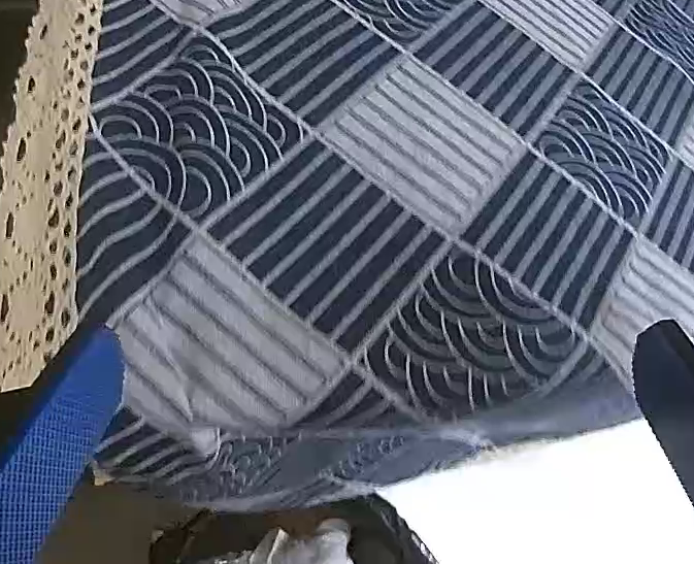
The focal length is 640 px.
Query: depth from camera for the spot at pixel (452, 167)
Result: About 28.7 centimeters from the camera.
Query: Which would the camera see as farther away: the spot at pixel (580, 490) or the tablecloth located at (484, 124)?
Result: That would be the spot at pixel (580, 490).
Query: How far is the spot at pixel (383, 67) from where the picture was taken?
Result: The camera is 30.0 centimeters from the spot at pixel (383, 67).
